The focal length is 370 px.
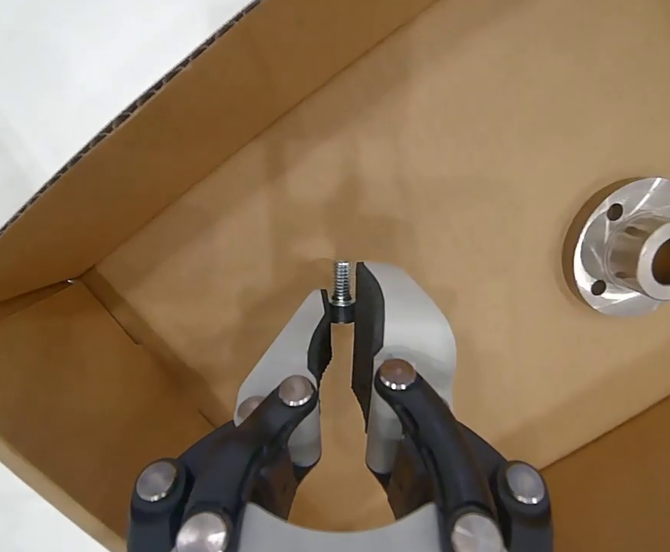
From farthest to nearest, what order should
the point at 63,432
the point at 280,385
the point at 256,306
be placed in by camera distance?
the point at 256,306
the point at 63,432
the point at 280,385

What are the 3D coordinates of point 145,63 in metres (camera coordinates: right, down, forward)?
(-0.066, -0.074, 0.127)

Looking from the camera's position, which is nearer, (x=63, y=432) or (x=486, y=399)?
(x=63, y=432)

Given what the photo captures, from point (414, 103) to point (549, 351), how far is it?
12.1cm

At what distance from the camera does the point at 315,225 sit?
0.15 metres

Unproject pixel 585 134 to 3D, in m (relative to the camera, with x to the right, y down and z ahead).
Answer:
(0.094, -0.053, 0.128)

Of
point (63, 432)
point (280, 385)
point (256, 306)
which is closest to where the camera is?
point (280, 385)

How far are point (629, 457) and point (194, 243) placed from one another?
0.709ft

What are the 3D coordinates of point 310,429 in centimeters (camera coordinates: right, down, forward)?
(-0.6, 3.6, 8.6)

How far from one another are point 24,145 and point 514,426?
238 mm

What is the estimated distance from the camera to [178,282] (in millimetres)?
155

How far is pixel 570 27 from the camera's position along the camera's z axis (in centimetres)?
11.7

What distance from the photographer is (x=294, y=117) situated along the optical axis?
0.430 ft

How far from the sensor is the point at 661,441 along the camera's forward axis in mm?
153

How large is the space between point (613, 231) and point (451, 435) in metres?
0.11

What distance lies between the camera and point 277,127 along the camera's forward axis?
132 mm

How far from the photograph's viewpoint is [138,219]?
0.435ft

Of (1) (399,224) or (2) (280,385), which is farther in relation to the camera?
(1) (399,224)

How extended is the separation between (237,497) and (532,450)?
164mm

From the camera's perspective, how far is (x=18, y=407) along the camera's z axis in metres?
0.11

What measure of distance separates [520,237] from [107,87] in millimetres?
164

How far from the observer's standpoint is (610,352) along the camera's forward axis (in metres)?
0.15
